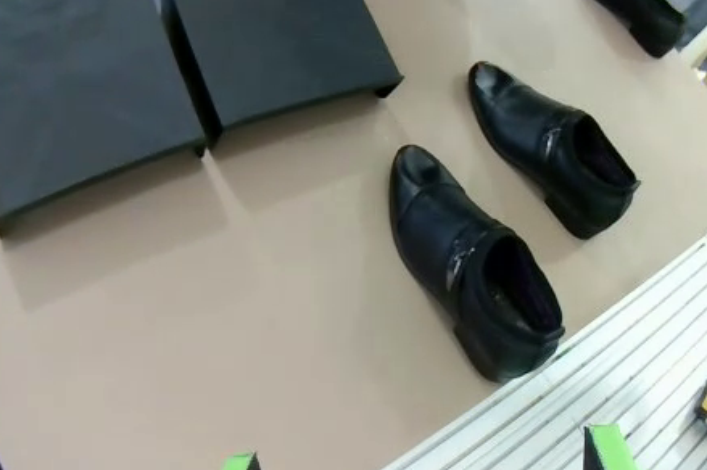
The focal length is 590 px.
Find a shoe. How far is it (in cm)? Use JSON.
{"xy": [463, 255], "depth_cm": 52.7}
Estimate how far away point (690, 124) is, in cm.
90.3
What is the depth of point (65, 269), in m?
0.47
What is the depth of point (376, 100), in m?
0.68
